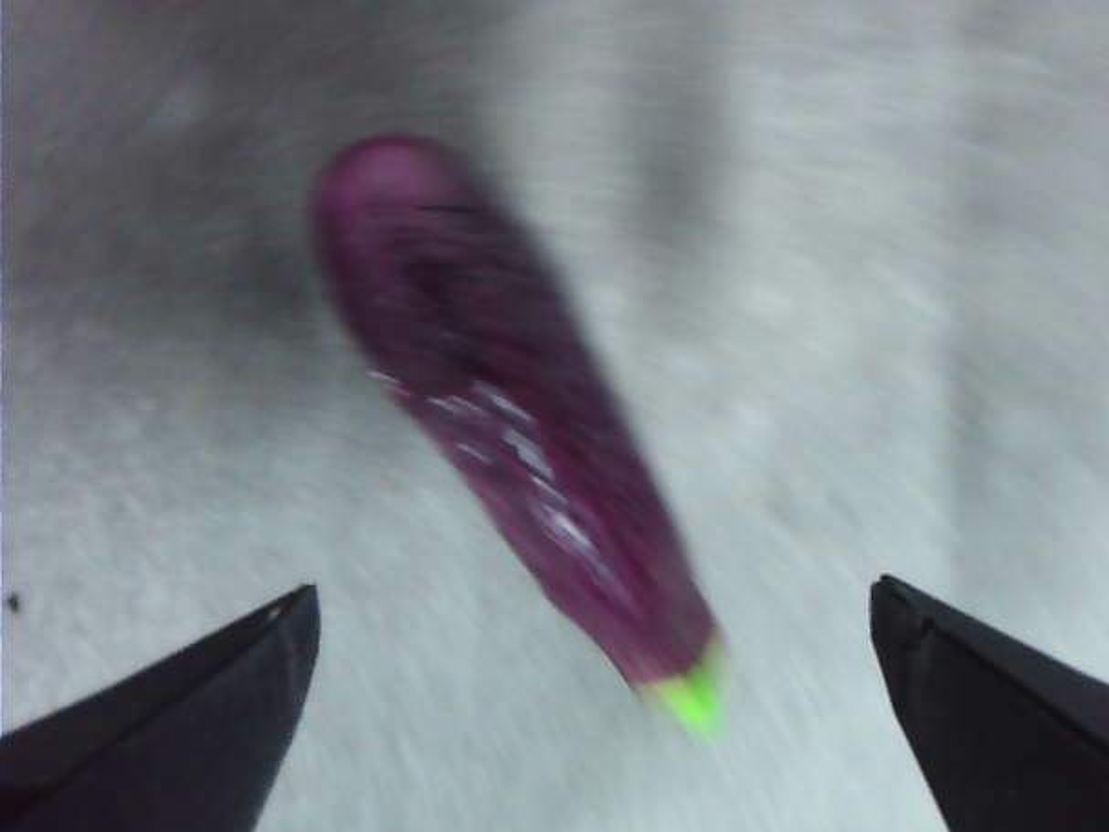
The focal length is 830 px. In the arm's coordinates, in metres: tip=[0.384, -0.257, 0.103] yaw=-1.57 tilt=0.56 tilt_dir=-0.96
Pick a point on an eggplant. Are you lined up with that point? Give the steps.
Eggplant: pixel (519, 430)
Going straight down, the gripper lands at: (442, 533)
Gap right in the picture ≈ 0.007 m
Gap up in the picture ≈ 0.027 m
Picture right, in the arm's axes = (cos(yaw), sin(yaw)) = (cos(-1.57), sin(-1.57)) = (0.001, -1.000)
Picture up, in the arm's axes = (-sin(yaw), cos(yaw)) = (1.000, 0.001)
Move = gap right · picture right + gap up · picture up = 0.007 · (0.001, -1.000) + 0.027 · (1.000, 0.001) = (0.027, -0.007) m
Goal = tip + move = (0.384, -0.257) + (0.027, -0.007) = (0.411, -0.264) m
Length of the move = √(0.027² + (-0.007)²) = 0.028 m
Lined up (within 0.02 m)? 0.028 ≥ 0.02, so no
